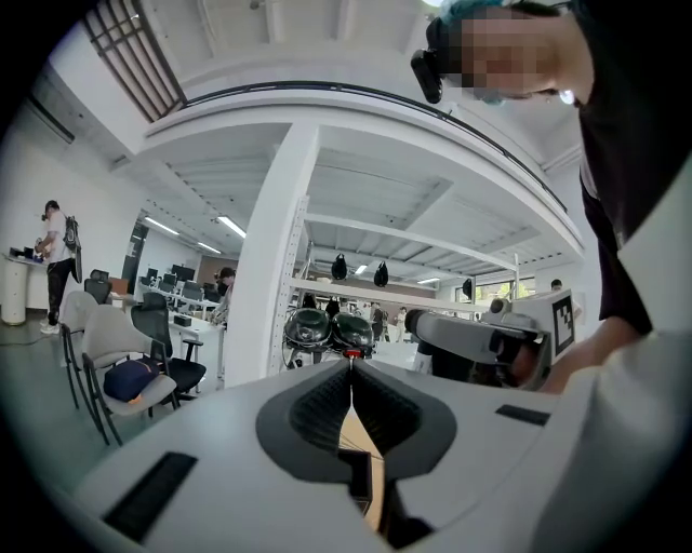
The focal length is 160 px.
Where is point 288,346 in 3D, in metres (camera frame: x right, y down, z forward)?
(-0.354, 0.404, 0.894)

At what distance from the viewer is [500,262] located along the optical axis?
3.753 ft

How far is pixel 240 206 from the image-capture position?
108.75 inches

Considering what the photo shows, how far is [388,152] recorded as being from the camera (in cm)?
118.2

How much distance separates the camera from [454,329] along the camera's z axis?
12.3cm

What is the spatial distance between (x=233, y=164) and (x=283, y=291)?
2.131 m

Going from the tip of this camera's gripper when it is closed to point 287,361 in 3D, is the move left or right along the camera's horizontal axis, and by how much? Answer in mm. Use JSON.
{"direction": "left", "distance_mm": 338}

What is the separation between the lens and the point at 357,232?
1131 millimetres

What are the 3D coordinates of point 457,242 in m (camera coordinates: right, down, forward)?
(2.307, -0.750, 3.027)

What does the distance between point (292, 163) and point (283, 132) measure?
1.760 ft

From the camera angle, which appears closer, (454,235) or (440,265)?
(440,265)

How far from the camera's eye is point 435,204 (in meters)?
1.824

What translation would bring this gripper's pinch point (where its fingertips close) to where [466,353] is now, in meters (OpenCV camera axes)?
(0.096, 0.013, 0.008)

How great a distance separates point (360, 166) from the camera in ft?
5.520

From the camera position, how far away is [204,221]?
3380 mm

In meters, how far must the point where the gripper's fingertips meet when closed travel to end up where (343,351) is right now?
0.912

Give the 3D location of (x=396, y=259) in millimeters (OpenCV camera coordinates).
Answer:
(494, -188, 1632)

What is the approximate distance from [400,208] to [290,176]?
6.382ft

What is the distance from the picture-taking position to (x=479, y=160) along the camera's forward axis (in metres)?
1.159

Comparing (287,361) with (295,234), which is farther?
(295,234)

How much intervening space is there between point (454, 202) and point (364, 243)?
166.6 centimetres

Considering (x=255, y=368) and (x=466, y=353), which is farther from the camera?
(x=255, y=368)

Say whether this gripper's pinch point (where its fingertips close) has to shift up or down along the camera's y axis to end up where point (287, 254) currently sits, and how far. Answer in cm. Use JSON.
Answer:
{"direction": "up", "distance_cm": 19.4}

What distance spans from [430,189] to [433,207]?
0.239 m

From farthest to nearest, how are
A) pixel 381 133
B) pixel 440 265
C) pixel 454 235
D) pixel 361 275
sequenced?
pixel 361 275 > pixel 454 235 > pixel 440 265 > pixel 381 133

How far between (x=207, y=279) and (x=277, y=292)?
5.749 meters

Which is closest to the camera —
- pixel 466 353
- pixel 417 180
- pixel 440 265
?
pixel 466 353
